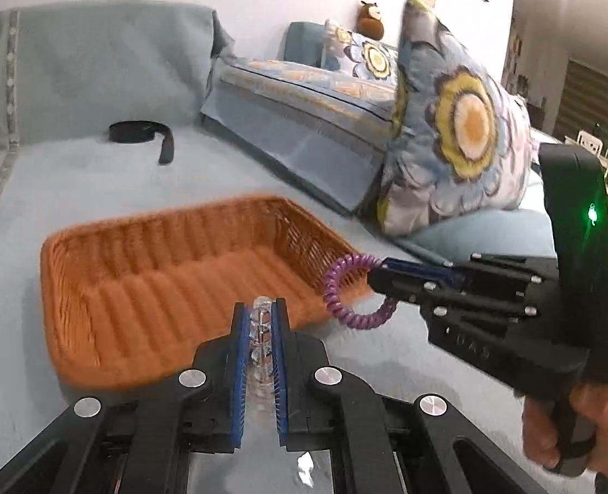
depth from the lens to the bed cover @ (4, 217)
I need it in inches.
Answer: 14.9 inches
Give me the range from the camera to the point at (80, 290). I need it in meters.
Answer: 0.282 meters
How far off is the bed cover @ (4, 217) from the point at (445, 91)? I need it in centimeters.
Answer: 72.1 centimeters
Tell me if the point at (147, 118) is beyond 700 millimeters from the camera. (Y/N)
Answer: Y
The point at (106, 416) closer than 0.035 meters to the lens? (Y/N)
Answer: N
